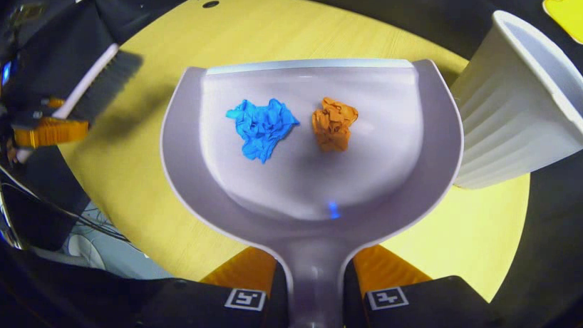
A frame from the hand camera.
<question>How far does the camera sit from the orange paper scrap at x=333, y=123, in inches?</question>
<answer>6.3</answer>
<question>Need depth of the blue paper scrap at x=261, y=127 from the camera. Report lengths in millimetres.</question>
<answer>162</answer>
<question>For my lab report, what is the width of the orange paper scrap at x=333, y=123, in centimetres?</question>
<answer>3.0</answer>
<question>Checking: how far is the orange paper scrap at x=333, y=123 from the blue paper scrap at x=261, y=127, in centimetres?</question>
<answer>5.3</answer>
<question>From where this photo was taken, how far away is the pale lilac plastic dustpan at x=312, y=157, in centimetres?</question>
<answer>15.6</answer>
